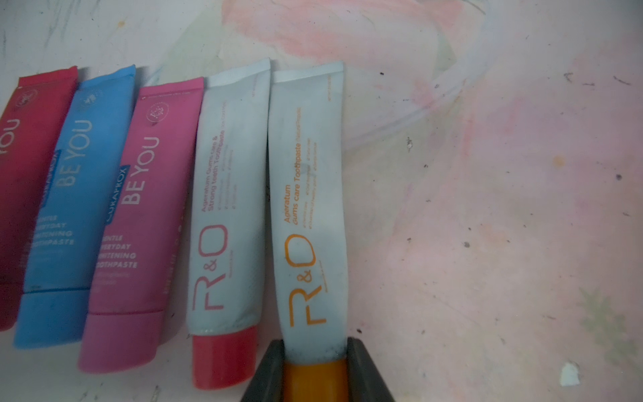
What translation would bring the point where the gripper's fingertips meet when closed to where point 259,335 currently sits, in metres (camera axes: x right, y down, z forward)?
(-0.029, 0.010, 0.023)

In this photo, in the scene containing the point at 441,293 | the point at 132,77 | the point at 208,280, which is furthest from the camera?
the point at 132,77

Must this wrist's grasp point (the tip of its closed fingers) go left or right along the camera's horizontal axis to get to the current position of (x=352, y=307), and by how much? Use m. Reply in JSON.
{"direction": "right", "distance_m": 0.020}

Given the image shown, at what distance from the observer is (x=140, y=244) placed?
0.358 feet

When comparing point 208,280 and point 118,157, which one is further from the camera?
point 118,157

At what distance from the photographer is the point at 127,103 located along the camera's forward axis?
0.137 metres

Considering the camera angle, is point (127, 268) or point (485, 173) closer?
point (127, 268)

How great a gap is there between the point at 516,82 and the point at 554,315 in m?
0.130

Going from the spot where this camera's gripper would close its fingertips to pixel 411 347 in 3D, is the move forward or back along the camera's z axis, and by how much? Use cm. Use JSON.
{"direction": "forward", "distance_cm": 2.1}

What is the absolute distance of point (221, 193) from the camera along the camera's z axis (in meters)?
0.111

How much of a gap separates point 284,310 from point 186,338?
6.9cm

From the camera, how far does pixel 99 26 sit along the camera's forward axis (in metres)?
0.159

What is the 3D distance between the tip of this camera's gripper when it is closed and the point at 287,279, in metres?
0.026

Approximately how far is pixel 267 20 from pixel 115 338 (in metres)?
0.193

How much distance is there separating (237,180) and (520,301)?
15.9cm

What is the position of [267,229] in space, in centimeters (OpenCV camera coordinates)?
(-2.5, 0.9, 12.1)

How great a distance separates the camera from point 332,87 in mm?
133

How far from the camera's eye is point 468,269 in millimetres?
122

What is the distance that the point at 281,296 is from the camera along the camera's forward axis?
0.094 m

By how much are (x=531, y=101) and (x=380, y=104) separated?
0.094m

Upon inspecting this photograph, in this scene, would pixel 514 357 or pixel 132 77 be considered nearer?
pixel 514 357

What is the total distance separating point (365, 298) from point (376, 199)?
0.052 m

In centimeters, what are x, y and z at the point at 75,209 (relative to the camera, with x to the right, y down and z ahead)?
(-12.3, -0.1, 11.5)

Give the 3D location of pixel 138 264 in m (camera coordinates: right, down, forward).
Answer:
(-0.084, 0.023, 0.107)

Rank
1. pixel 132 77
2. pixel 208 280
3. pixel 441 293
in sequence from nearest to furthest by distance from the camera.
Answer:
pixel 208 280
pixel 441 293
pixel 132 77

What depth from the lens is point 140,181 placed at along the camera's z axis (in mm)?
120

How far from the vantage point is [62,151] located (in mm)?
125
